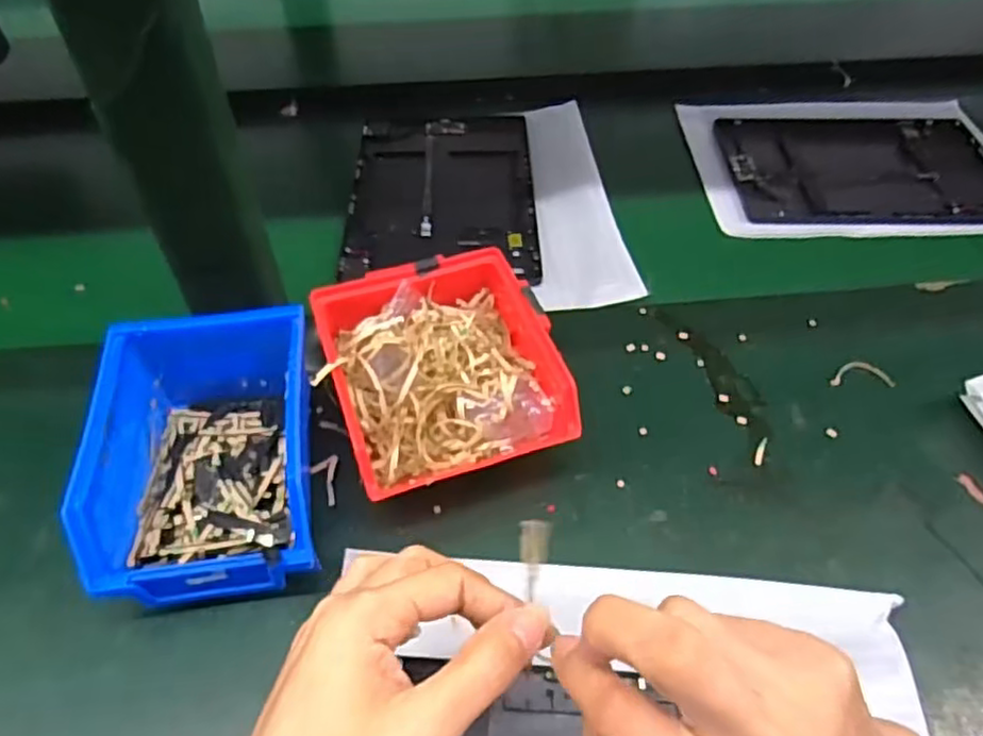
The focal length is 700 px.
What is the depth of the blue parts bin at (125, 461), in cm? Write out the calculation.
Opposite edges: (189, 317), (189, 604)
Real size: about 16.0 cm
Size in the image = 604 - 317 = 287 px
Depth = focal length * real size / size in the image = 700 * 16.0 / 287 = 39.0 cm
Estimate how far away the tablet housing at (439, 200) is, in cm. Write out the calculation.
Opposite edges: (349, 201), (535, 201)
Real size: about 16.0 cm
Size in the image = 535 - 349 = 186 px
Depth = focal length * real size / size in the image = 700 * 16.0 / 186 = 60.2 cm
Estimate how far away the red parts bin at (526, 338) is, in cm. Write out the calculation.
Opposite edges: (342, 419), (561, 353)
Real size: about 13.6 cm
Size in the image = sqrt((561 - 342)^2 + (419 - 353)^2) = 229 px
Depth = focal length * real size / size in the image = 700 * 13.6 / 229 = 41.6 cm
